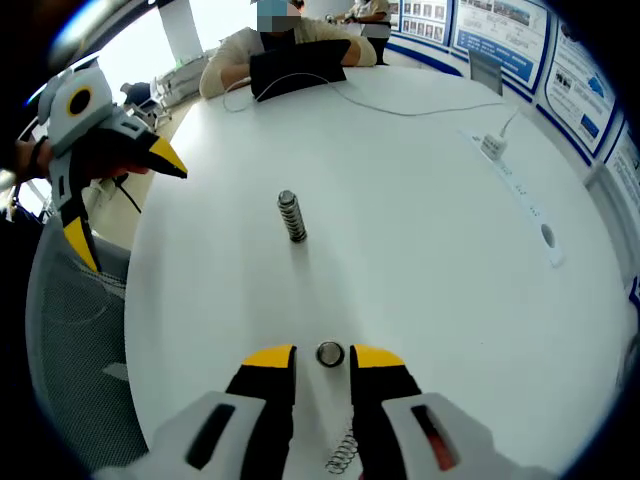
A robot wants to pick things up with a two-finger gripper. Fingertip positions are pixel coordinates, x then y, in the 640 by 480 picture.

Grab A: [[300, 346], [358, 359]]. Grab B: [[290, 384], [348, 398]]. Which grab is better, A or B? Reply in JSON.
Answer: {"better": "A", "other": "misses"}

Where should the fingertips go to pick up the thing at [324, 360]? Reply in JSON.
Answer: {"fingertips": [[312, 333], [347, 375]]}

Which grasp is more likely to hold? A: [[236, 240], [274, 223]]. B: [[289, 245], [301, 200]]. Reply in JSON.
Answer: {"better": "B", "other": "misses"}

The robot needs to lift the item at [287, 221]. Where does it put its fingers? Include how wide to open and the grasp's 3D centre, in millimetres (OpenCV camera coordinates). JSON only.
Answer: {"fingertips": [[273, 228], [314, 214]], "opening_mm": 36, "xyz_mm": [-25, -22, 172]}

